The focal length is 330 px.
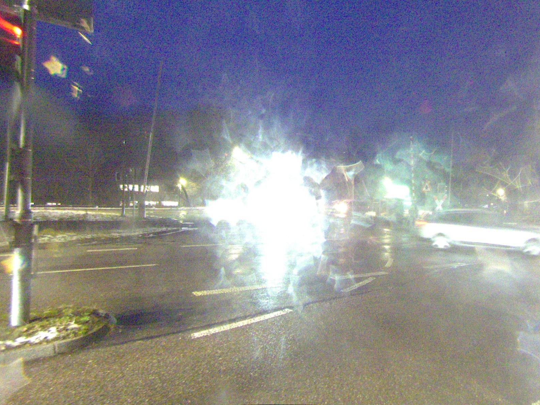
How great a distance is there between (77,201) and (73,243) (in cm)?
3811

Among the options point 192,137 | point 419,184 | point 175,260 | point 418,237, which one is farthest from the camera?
point 192,137

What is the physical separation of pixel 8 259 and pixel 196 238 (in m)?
9.93

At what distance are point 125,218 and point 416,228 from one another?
18.8 meters

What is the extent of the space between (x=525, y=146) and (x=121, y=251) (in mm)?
40987

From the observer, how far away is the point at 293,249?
419 inches

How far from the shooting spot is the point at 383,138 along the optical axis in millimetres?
21844

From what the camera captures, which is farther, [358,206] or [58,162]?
[358,206]

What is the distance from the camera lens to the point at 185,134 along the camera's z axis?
163 ft

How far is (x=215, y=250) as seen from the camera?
34.1ft

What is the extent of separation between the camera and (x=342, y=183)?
6905 cm

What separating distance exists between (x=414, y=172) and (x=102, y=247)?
18392mm

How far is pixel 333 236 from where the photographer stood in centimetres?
1499

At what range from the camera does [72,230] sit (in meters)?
13.2

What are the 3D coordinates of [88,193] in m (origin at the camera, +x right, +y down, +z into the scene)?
(-24.20, -1.19, 45.28)

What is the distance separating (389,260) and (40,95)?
836 cm

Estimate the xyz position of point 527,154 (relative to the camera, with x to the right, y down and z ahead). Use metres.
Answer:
(27.49, -4.92, 34.64)

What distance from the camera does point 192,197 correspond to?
6406cm

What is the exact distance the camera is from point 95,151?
4567cm

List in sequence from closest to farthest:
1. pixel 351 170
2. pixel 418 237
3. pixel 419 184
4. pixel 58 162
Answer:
pixel 418 237 → pixel 419 184 → pixel 58 162 → pixel 351 170

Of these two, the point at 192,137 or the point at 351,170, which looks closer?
the point at 192,137

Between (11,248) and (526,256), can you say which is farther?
(526,256)

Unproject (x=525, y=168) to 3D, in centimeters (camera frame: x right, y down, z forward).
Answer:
(2729, -344, 3468)
